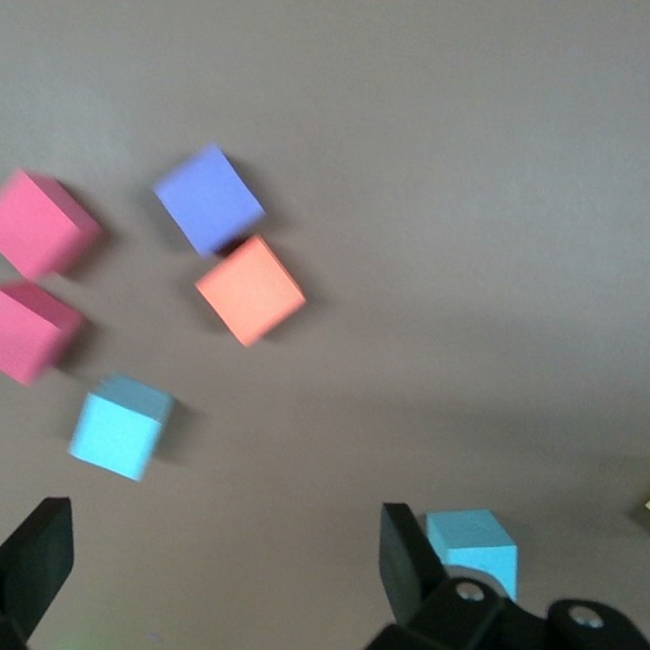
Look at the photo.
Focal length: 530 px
**Question:** To set a block down between the small light blue foam cube at (467, 538) and the blue block at (206, 197) in the image, which side of the blue block at (206, 197) should it go on, left or right?
**Answer:** Right.

**Question:** If this image were projected onto a thin screen and watched from behind the screen, would the blue block at (206, 197) appear to the right or left of the small light blue foam cube at (467, 538)?
**Answer:** Right.

**Question:** If you index the photo as a matrix with rows counted from the top, does the small light blue foam cube at (467, 538) sit in an earlier row than the blue block at (206, 197)?
**Answer:** No.

